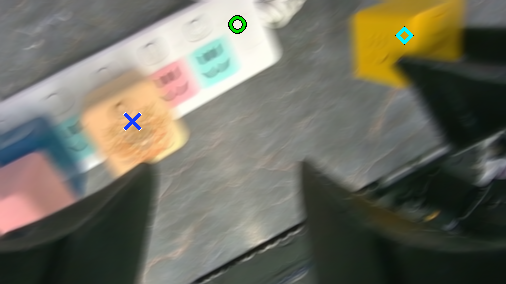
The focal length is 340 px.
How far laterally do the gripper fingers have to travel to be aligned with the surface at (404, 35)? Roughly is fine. 5 inches right.
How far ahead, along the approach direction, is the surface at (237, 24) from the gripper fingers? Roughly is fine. About 7 inches.
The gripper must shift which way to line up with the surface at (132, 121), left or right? Left.
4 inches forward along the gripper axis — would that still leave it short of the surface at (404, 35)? Yes.
